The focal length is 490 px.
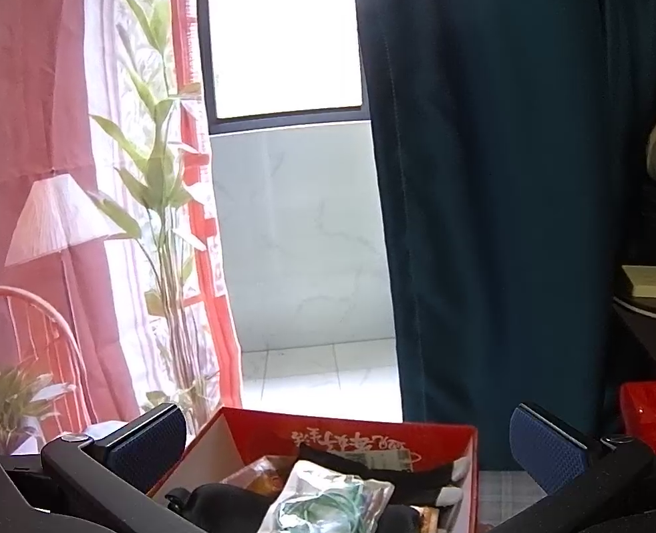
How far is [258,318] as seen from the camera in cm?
231.0

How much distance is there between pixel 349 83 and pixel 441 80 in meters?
1.76

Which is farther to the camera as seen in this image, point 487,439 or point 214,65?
point 214,65

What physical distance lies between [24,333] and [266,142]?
159.4cm

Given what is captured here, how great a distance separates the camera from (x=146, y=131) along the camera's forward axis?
0.94m

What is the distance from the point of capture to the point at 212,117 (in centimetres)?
219.5

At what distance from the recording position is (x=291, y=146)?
2.12m

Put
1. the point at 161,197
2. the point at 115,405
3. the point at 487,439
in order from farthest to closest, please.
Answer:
the point at 161,197 > the point at 115,405 > the point at 487,439

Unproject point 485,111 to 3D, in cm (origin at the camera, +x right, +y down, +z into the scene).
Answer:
(16.9, -17.0, 50.6)

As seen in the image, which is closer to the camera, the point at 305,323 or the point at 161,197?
the point at 161,197

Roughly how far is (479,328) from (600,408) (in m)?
0.20

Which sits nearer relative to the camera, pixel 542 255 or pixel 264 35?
pixel 542 255

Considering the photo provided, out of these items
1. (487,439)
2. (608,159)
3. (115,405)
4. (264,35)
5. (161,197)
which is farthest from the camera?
(264,35)

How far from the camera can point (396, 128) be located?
55.9 cm

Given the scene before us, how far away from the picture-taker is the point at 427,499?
0.45 metres

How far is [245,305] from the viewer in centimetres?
229.5

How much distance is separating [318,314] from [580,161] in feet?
6.22

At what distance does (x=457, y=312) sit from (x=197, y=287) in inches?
27.54

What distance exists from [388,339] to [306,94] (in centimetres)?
118.7

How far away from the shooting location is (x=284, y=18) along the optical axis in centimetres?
208.2

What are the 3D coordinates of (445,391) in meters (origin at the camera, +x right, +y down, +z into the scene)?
(0.154, 0.164, 0.634)

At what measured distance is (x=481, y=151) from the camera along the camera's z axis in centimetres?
52.7

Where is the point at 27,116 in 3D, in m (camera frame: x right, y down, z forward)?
(-0.470, -0.238, 0.654)
